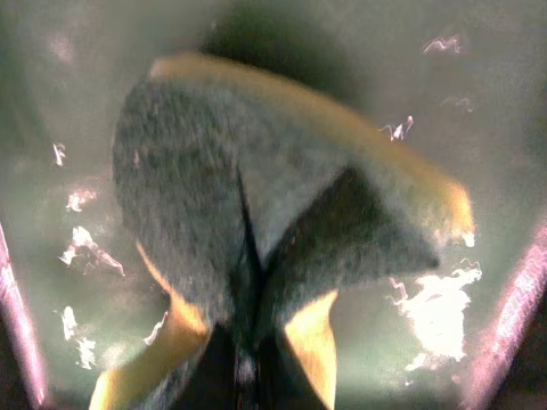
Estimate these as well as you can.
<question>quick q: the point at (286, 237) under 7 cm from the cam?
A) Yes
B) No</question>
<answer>B)</answer>
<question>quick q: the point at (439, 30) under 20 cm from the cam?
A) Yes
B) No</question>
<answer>A)</answer>
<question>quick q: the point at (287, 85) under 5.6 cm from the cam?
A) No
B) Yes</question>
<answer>A)</answer>
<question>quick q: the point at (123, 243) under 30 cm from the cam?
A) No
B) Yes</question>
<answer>B)</answer>
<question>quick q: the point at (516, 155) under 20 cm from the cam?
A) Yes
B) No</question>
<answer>A)</answer>
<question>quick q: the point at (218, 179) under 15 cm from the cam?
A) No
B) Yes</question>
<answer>B)</answer>
